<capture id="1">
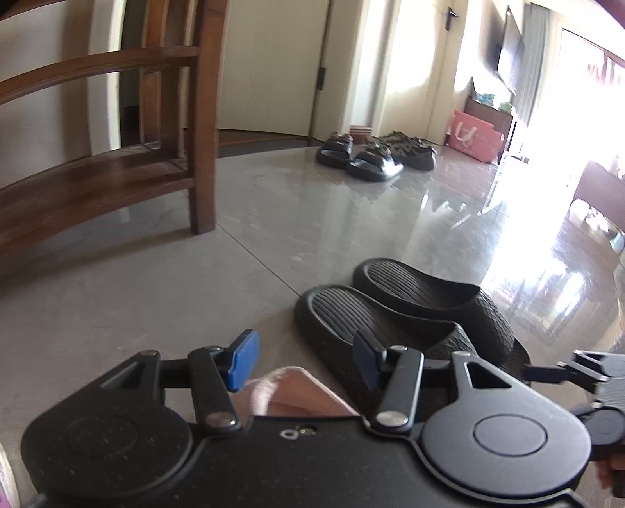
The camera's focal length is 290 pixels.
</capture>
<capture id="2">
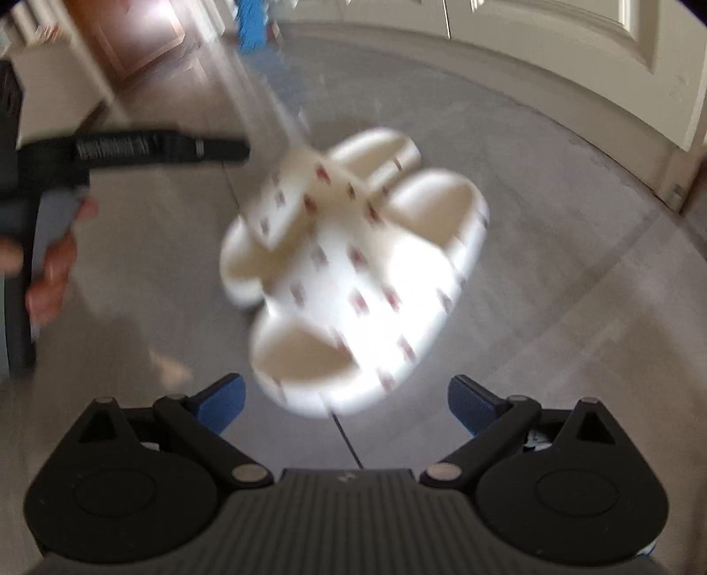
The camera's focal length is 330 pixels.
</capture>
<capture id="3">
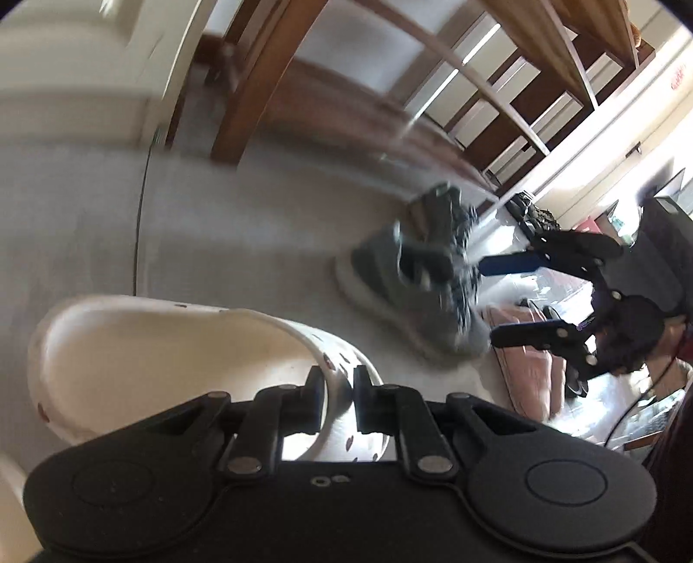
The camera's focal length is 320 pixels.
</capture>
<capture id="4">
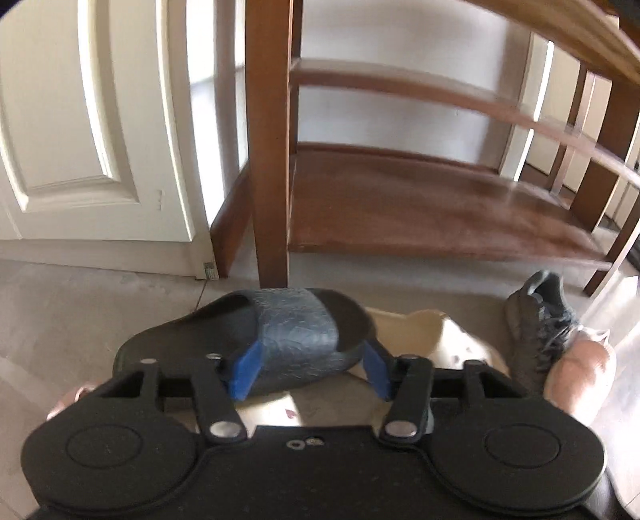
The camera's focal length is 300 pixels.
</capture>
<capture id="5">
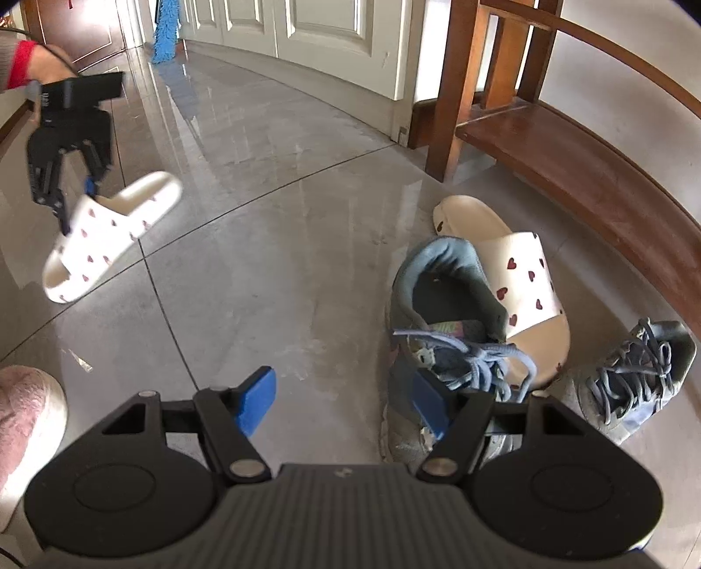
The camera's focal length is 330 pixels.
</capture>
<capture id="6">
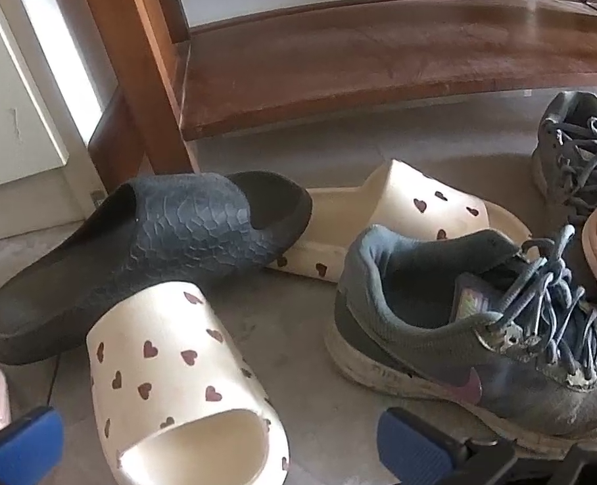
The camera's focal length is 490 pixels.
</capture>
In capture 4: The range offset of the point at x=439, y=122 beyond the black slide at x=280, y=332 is 268 mm.
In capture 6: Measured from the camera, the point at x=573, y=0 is 614 mm away.
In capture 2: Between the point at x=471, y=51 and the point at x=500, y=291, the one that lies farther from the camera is the point at x=471, y=51.
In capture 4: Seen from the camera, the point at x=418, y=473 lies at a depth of 47 mm.
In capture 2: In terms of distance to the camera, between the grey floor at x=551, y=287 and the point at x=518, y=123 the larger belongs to the point at x=518, y=123.
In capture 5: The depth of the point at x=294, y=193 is 418 mm.
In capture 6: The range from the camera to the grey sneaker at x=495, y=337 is 230 mm.
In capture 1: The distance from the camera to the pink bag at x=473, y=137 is 1545 mm.
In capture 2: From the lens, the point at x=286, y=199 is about 226 mm away.
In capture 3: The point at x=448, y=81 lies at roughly 694 mm from the camera.
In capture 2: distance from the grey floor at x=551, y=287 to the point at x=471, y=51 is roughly 417 mm
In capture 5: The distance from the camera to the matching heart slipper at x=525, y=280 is 249 mm.
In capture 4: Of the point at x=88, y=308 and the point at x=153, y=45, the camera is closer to the point at x=153, y=45.
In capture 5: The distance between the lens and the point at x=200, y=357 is 284 mm.
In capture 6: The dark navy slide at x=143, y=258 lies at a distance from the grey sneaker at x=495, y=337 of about 213 mm.
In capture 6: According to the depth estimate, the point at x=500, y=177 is 450 mm from the camera.
